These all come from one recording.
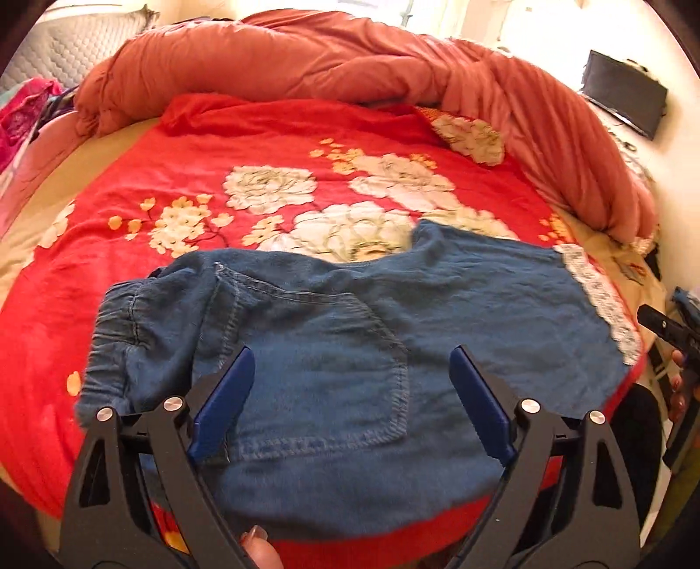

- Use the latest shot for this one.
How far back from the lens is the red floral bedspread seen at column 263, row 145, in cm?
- approx. 37.3 centimetres
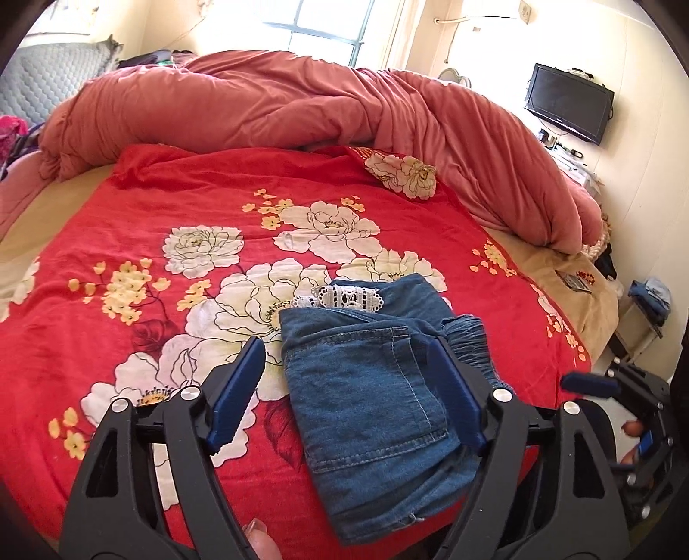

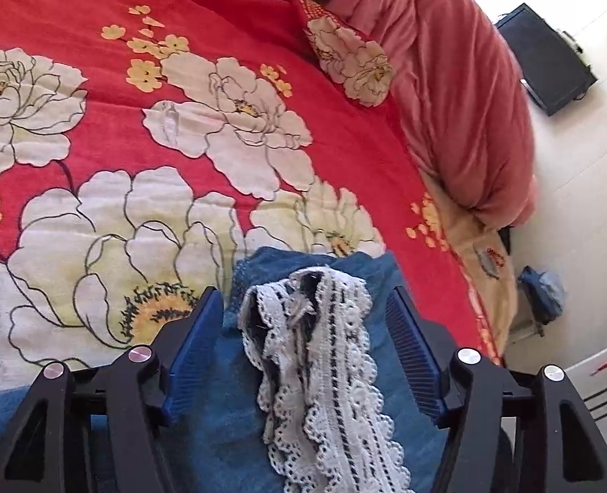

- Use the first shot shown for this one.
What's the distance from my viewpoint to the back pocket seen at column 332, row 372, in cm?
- approx. 13.0 centimetres
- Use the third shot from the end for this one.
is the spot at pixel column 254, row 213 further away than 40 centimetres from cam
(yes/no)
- no
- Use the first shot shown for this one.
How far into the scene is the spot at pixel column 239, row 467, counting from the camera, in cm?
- approx. 8.1 centimetres
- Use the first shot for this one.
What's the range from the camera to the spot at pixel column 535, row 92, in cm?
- approx. 40.9 centimetres
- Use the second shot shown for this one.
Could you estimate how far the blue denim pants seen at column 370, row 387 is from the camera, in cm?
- approx. 17.0 centimetres
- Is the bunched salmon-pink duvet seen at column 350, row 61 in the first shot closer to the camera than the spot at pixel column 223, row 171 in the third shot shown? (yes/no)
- no
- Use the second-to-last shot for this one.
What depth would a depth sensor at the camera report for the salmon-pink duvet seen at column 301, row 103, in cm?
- approx. 49.7 centimetres
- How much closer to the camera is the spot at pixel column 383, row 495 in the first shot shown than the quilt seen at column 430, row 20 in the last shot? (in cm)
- 35.2 centimetres
